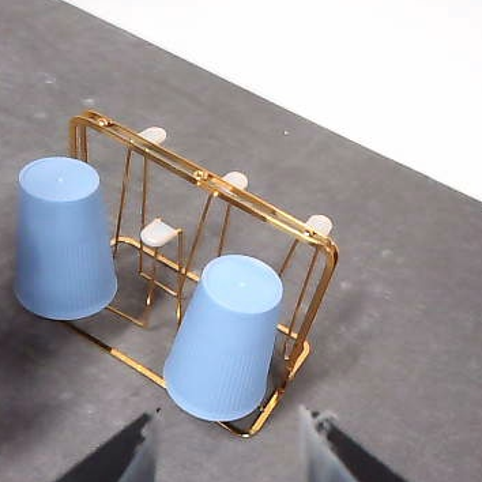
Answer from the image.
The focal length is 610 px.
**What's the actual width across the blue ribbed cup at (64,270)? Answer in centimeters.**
Somewhere near 6.1 centimeters.

